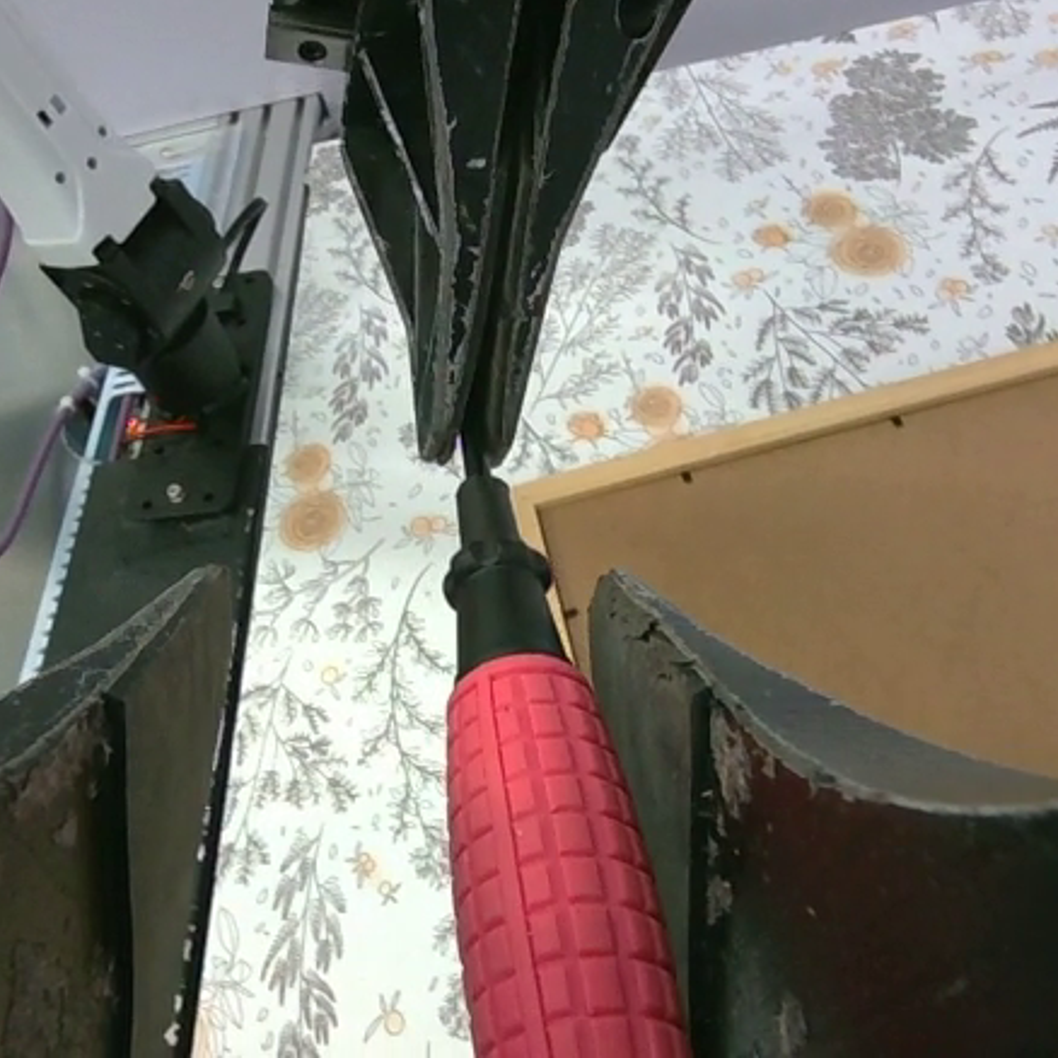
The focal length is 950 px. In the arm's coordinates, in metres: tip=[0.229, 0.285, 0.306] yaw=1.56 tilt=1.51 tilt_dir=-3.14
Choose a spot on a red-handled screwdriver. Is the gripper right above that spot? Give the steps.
Red-handled screwdriver: pixel (561, 938)
Where the gripper would land: (571, 935)
Offset right in the image ≈ 0.021 m
Offset up in the image ≈ -0.057 m
Image right, in the arm's axes = (cos(yaw), sin(yaw)) = (cos(1.56), sin(1.56)) = (0.011, 1.000)
Image up, in the arm's axes = (-sin(yaw), cos(yaw)) = (-1.000, 0.011)
Move = offset right × image right + offset up × image up = 0.021 × (0.011, 1.000) + (-0.057) × (-1.000, 0.011) = (0.057, 0.020) m
Goal = tip + move = (0.229, 0.285) + (0.057, 0.020) = (0.286, 0.305) m
Distance to move = √(0.057² + 0.020²) = 0.060 m
Lined up (within 0.02 m)? 0.060 ≥ 0.02, so no
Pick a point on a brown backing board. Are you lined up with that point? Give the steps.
Brown backing board: pixel (960, 549)
Where the gripper would land: (571, 935)
Offset right in the image ≈ 0.190 m
Offset up in the image ≈ 0.147 m
Image right, in the arm's axes = (cos(yaw), sin(yaw)) = (cos(1.56), sin(1.56)) = (0.011, 1.000)
Image up, in the arm's axes = (-sin(yaw), cos(yaw)) = (-1.000, 0.011)
Move = offset right × image right + offset up × image up = 0.190 × (0.011, 1.000) + 0.147 × (-1.000, 0.011) = (-0.145, 0.192) m
Goal = tip + move = (0.229, 0.285) + (-0.145, 0.192) = (0.084, 0.477) m
Distance to move = √((-0.145)² + 0.192²) = 0.241 m
Lined up (within 0.02 m)? 0.241 ≥ 0.02, so no
